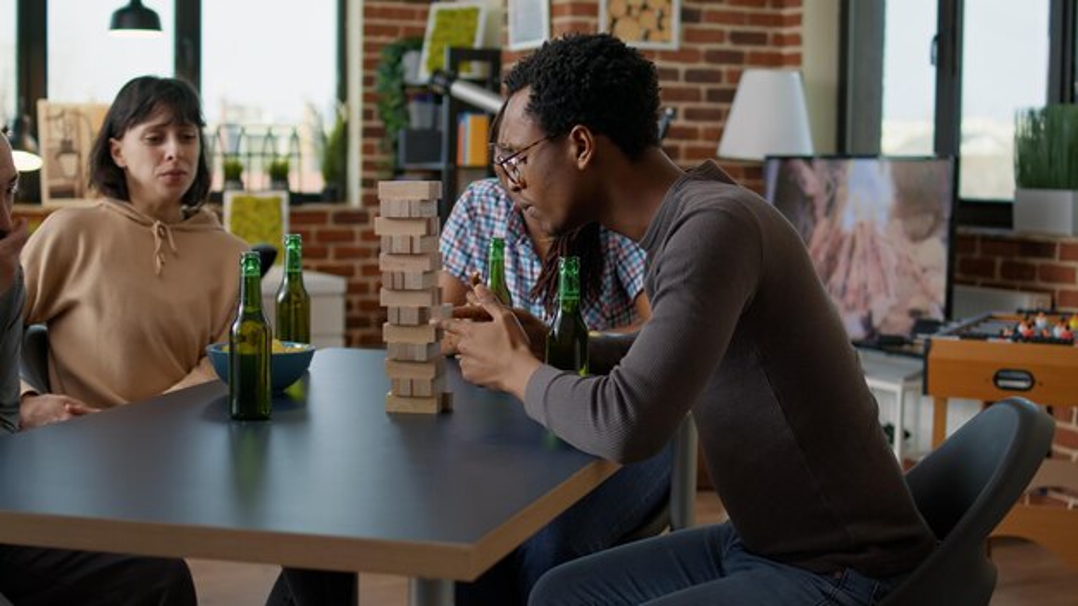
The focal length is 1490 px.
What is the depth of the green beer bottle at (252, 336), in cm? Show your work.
Opposite edges: (250, 251), (249, 420)
Physical size ~ 24.1 cm
Apparent size = sqrt((250 - 249)**2 + (420 - 251)**2) = 169 px
Depth = focal length * physical size / apparent size = 1490 * 24.1 / 169 = 212.5 cm
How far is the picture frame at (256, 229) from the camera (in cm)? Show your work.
Opposite edges: (279, 191), (279, 264)
Physical size ~ 29.8 cm
Apparent size = 264 - 191 = 73 px
Depth = focal length * physical size / apparent size = 1490 * 29.8 / 73 = 608.2 cm
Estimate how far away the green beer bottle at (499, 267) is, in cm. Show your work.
Opposite edges: (494, 237), (502, 303)
Physical size ~ 11.4 cm
Apparent size = sqrt((502 - 494)**2 + (303 - 237)**2) = 66 px
Depth = focal length * physical size / apparent size = 1490 * 11.4 / 66 = 257.4 cm
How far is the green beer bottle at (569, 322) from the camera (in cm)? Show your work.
Opposite edges: (567, 255), (567, 371)
Physical size ~ 17.0 cm
Apparent size = 371 - 255 = 116 px
Depth = focal length * physical size / apparent size = 1490 * 17.0 / 116 = 218.4 cm
